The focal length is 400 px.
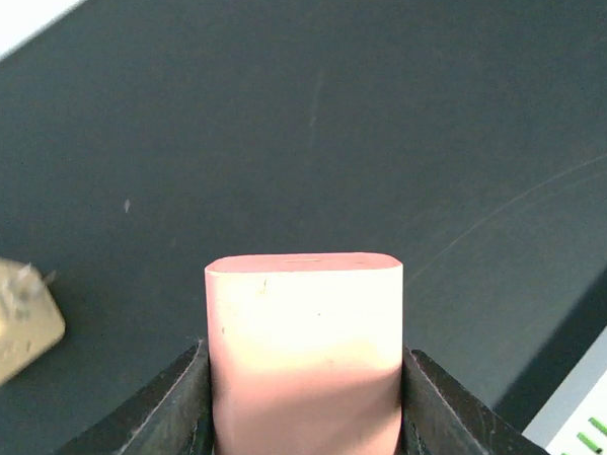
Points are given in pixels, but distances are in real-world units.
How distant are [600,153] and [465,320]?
5.49 inches

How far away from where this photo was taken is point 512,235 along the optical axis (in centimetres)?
24.3

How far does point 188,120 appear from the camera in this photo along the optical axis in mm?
299

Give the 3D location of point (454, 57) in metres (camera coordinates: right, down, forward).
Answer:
(0.108, -0.122, 0.285)

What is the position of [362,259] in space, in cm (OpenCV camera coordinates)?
(1.4, 0.7, 9.2)

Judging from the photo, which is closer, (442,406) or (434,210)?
(442,406)

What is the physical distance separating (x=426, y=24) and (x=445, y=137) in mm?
95

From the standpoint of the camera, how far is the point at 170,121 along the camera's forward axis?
301 mm

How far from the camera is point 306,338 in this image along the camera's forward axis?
0.261ft

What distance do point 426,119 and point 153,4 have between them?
0.828 ft

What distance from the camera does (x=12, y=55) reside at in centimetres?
35.1

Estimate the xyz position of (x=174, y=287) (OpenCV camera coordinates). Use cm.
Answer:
(-8.5, 3.9, 26.2)

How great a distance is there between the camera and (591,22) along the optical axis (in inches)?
10.97

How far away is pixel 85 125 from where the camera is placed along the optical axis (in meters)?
0.312

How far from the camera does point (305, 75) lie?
29.7 cm

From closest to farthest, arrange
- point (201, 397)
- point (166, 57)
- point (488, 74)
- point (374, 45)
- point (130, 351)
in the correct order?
point (201, 397) → point (130, 351) → point (488, 74) → point (374, 45) → point (166, 57)

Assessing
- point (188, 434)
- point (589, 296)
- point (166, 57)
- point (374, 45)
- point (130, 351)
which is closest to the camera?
point (188, 434)

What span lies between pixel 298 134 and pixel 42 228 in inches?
7.85

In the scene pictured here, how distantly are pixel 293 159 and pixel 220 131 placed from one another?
61mm

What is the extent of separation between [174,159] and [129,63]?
0.338 feet

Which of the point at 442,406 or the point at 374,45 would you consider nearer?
the point at 442,406

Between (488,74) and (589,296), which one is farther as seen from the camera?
(488,74)

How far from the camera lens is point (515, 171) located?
254mm
